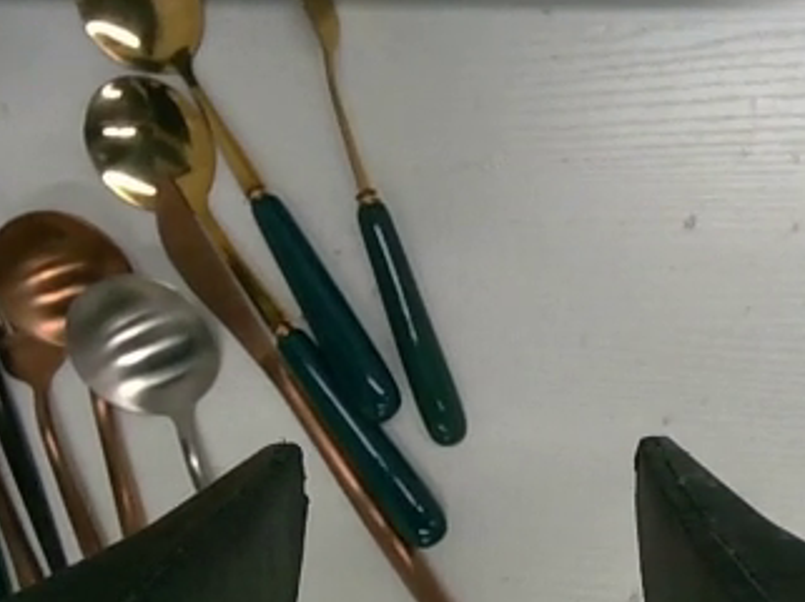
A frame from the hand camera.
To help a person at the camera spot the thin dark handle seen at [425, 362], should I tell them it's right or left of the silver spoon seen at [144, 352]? right
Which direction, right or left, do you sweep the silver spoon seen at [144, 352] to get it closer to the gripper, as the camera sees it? right
